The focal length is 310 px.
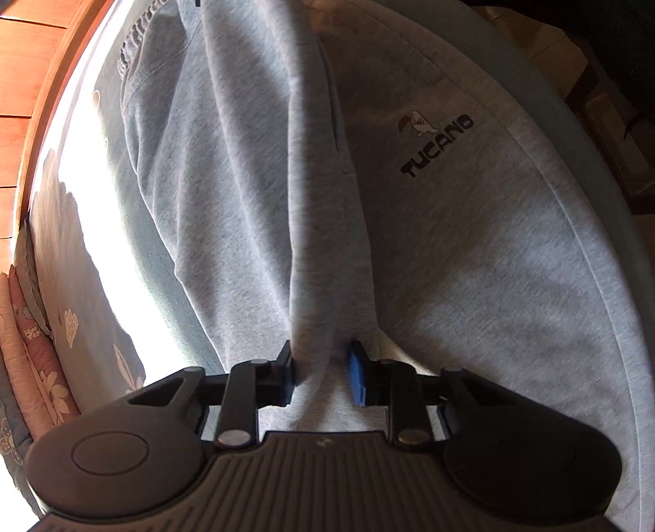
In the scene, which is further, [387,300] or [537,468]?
[387,300]

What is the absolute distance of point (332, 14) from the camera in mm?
137

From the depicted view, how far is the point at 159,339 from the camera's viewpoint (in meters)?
0.273

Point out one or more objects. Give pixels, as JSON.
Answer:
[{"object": "black TUCANO logo", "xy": [438, 143]}]

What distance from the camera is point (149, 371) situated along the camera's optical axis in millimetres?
301

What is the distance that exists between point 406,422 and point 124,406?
7.1 centimetres

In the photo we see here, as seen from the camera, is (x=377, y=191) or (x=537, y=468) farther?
(x=377, y=191)

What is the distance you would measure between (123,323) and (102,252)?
98mm

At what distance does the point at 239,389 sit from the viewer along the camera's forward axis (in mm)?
83

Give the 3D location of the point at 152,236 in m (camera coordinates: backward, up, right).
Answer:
(-0.241, 0.035, -0.154)

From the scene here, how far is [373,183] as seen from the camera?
0.497 ft

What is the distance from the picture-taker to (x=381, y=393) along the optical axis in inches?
3.61

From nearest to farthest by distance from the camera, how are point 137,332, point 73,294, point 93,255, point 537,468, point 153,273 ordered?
point 537,468
point 153,273
point 137,332
point 93,255
point 73,294

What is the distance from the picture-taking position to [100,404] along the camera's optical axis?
1.518 ft

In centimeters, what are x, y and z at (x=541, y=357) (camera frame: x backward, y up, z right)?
(-13.1, -4.4, 11.9)

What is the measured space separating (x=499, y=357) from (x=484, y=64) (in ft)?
0.522

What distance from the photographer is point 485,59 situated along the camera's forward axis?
0.378 feet

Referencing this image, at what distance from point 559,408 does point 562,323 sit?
5.7cm
